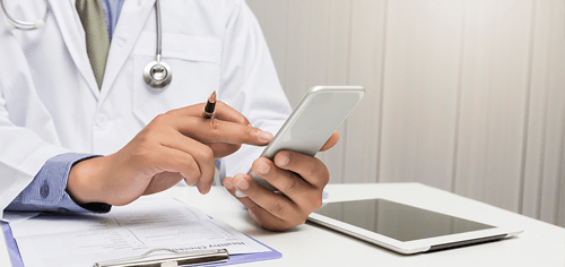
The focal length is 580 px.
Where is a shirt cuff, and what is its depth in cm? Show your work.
Location: (54, 189)
Opposite edges: (6, 208), (96, 155)
Apparent size = sqrt((96 - 6)^2 + (208 - 155)^2) = 104 px
True size ≈ 10.2 cm
Distance = focal length * true size / apparent size = 580 * 10.2 / 104 = 56.9 cm
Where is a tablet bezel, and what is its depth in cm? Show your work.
Location: (414, 243)
Opposite edges: (307, 218), (520, 232)
Apparent size = sqrt((520 - 307)^2 + (232 - 218)^2) = 213 px
True size ≈ 18.2 cm
Distance = focal length * true size / apparent size = 580 * 18.2 / 213 = 49.6 cm
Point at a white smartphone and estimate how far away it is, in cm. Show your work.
Location: (312, 122)
Opposite edges: (236, 192), (361, 86)
Apparent size = sqrt((361 - 236)^2 + (192 - 86)^2) = 164 px
True size ≈ 13.2 cm
Distance = focal length * true size / apparent size = 580 * 13.2 / 164 = 46.7 cm
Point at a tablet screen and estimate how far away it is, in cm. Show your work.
Location: (397, 220)
Opposite edges: (318, 210), (492, 226)
Apparent size = sqrt((492 - 318)^2 + (226 - 210)^2) = 175 px
True size ≈ 16.8 cm
Distance = focal length * true size / apparent size = 580 * 16.8 / 175 = 55.7 cm
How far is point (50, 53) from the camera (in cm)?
75.5
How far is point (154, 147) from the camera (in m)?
0.496
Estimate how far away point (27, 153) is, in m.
0.588
